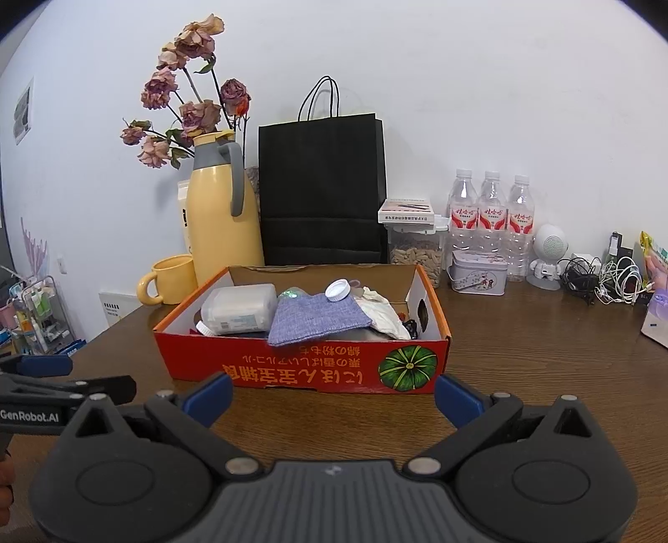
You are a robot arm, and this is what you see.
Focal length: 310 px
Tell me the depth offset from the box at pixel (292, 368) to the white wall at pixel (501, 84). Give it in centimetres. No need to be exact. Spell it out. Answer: Fifteen centimetres
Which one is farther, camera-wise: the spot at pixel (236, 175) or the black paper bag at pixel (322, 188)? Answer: The black paper bag at pixel (322, 188)
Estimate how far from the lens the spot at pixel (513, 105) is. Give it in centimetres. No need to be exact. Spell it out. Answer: Forty-eight centimetres
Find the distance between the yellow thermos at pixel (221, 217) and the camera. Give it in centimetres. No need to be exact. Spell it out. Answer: Fifty centimetres
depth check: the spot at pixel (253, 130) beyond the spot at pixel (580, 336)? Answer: Yep
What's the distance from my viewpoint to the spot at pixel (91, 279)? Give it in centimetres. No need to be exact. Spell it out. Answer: One hundred ten centimetres
